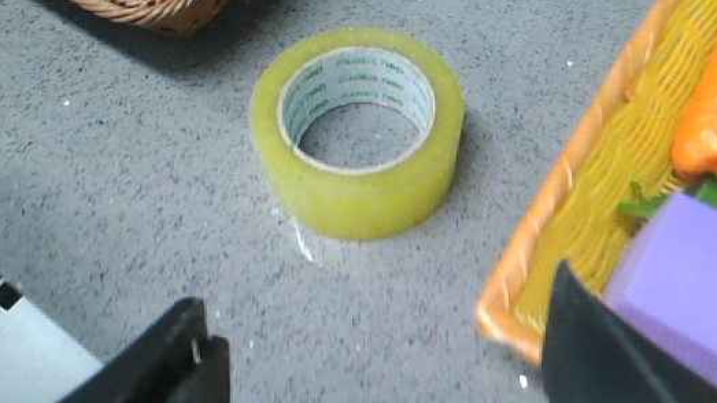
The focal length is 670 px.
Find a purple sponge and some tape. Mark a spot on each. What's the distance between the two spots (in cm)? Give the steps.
Purple sponge: pixel (714, 289), depth ≈ 26.3 cm
Tape: pixel (336, 69), depth ≈ 37.9 cm
Offset in the image plane ≈ 18.2 cm
Depth offset = 37.9 - 26.3 = 11.6 cm
Total distance = √(offset in the image plane² + depth offset²) = √(18.2² + 11.6²) = 21.6 cm
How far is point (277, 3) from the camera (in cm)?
45.4
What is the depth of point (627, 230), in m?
0.34
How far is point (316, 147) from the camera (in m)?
0.39
